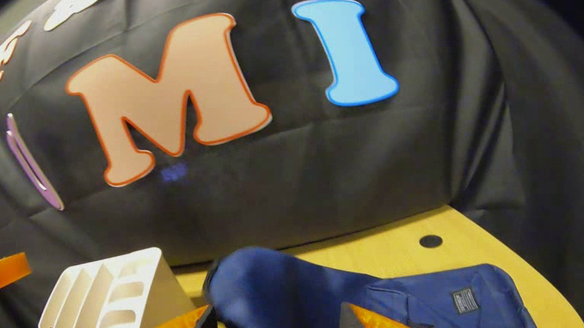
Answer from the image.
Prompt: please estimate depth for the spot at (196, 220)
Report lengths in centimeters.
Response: Estimated at 47.5 centimeters.

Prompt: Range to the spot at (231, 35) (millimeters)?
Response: The spot at (231, 35) sits about 407 millimeters away.

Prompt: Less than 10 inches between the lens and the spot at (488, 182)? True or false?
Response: false

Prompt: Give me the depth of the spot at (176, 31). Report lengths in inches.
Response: The spot at (176, 31) sits about 14.8 inches away.

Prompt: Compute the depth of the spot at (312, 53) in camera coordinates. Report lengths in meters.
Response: Looks like 0.447 meters.

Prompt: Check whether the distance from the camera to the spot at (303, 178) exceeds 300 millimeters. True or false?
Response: true

